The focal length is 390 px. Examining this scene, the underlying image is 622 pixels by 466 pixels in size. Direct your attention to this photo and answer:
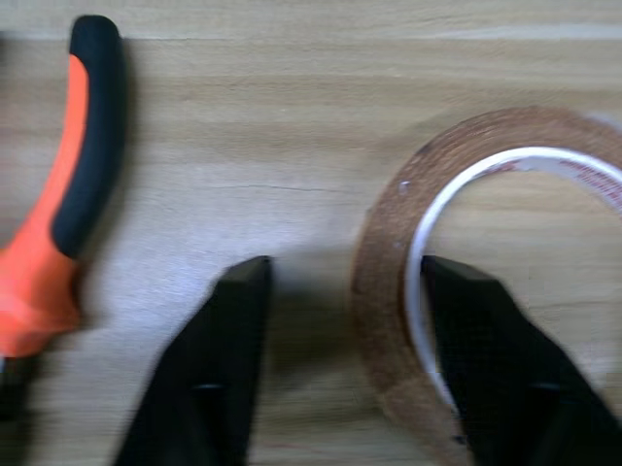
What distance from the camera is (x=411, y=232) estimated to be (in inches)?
4.11

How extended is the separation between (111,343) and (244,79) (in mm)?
83

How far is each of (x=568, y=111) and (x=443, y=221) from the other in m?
0.052

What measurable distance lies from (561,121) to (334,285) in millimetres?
84

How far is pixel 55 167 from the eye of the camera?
9.2 cm

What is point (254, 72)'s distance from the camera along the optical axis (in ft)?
0.378

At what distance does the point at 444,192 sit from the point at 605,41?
0.085 m

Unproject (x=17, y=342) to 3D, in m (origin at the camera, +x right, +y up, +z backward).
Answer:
(-0.065, -0.025, -0.086)

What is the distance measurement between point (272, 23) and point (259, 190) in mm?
55

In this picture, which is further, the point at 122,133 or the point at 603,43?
the point at 603,43

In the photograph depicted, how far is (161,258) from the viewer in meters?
0.103

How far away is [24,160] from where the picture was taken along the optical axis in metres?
0.104

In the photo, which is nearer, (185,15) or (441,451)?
(441,451)

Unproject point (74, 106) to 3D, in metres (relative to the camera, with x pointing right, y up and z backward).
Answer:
(-0.058, 0.032, -0.095)

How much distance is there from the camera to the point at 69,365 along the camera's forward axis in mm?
96

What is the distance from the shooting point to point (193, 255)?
4.11 inches

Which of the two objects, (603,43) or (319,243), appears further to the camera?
(603,43)

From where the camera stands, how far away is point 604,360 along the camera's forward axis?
10.9 centimetres

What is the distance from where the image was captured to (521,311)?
7.5 centimetres

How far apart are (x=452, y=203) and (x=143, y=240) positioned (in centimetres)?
8.7

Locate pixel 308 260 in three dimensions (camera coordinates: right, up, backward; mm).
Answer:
(1, -7, -106)
